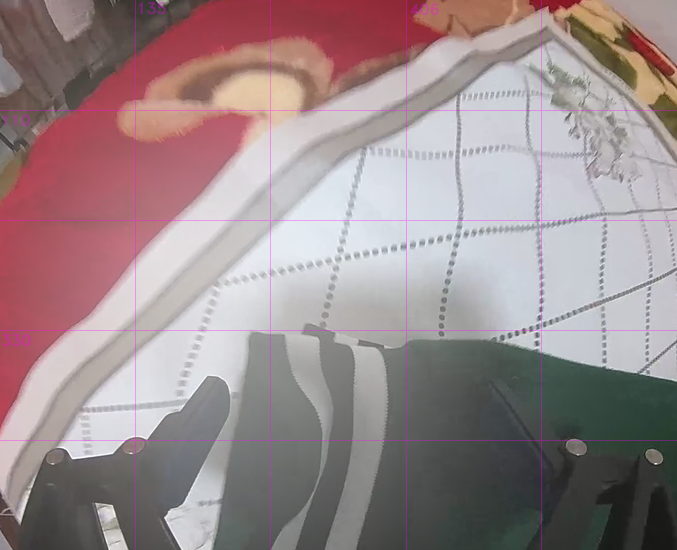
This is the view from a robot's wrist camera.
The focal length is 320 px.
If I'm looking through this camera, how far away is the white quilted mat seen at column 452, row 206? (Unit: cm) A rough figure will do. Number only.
16
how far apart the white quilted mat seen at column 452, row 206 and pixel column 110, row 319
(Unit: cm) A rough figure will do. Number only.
20
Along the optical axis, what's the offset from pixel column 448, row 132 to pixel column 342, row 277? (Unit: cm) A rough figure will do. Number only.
-3
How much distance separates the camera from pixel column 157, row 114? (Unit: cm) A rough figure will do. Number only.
17
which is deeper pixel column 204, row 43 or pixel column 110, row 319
pixel column 204, row 43
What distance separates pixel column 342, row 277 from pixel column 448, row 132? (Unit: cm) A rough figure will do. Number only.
12
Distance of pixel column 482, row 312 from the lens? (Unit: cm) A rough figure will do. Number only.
14
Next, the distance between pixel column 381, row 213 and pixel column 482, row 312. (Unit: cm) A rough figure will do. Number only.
7
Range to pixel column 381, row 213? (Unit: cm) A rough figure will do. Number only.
16
